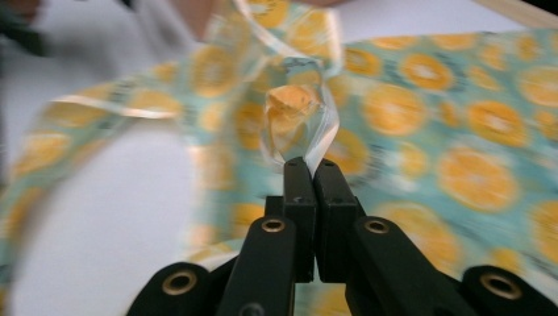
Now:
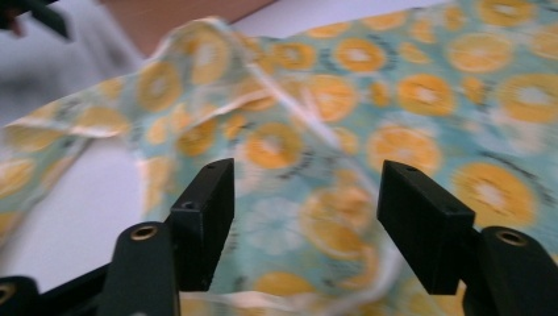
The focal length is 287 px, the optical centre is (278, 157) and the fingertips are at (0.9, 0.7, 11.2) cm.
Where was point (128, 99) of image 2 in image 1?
[181, 82]
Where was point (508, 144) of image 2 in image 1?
out of view
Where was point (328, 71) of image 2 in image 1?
[395, 83]
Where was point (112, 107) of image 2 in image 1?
[166, 91]
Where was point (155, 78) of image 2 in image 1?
[210, 63]
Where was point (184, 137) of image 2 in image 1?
[241, 128]
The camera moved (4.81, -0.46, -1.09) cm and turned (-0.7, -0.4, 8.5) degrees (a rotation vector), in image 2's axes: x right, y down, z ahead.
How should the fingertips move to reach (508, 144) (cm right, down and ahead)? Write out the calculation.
In image 1: out of view, so can't triangulate
Depth: about 20.0 cm
Right of the camera: about 16.2 cm
Down from the camera: about -1.0 cm
Offset = (right, down, depth) - fingertips = (16.2, -1.0, 20.0) - (0.9, 0.7, 11.2) = (15.3, -1.7, 8.8) cm
Between the fingers? no
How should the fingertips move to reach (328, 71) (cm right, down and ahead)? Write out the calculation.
In image 1: (395, 83)
Lens distortion: small
Without the rotation = (395, 83) rotated by (0.7, 0.4, -8.5) degrees = (385, 62)
Shift in x = 385 - 328 = 57 px
Pixels from centre = 385 - 278 = 107 px
Depth = (focal length * move right - pixels from centre * move ahead) / shift = (287 * 4.81 - 107 * (-1.09)) / 57 = (1380.47 - (-116.63)) / 57 = 1497.1 / 57 = 26.3 cm
Right of the camera = (x - centre x) * depth / focal length = (328 - 278) * 26.3 / 287 = 4.6 cm
Down from the camera = (y - centre y) * depth / focal length = (71 - 157) * 26.3 / 287 = -7.9 cm
Offset = (right, down, depth) - fingertips = (4.6, -7.9, 26.3) - (0.9, 0.7, 11.2) = (3.7, -8.6, 15.1) cm
Between the fingers? no
